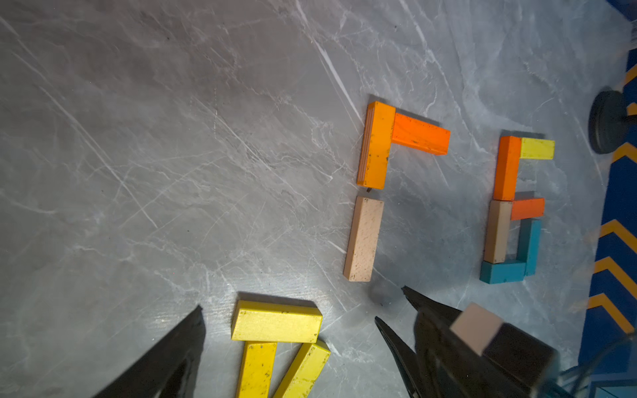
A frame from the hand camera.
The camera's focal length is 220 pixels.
How far off is the spot at pixel (59, 171) from whoever took this picture?
Answer:
About 16.3 cm
Please tell me the depth of the spot at pixel (467, 376) as seen from the camera.
Answer:
About 6.8 cm
The spot at pixel (279, 320) vs the spot at pixel (526, 116): is the first one farther from the camera? (Y/N)
Answer:
N
Check whether the distance from the camera to the spot at pixel (307, 130) exceeds 30 cm. (Y/N)
Answer:
N
What is the distance between the camera and the spot at pixel (499, 349)?
Answer:
About 13.4 cm
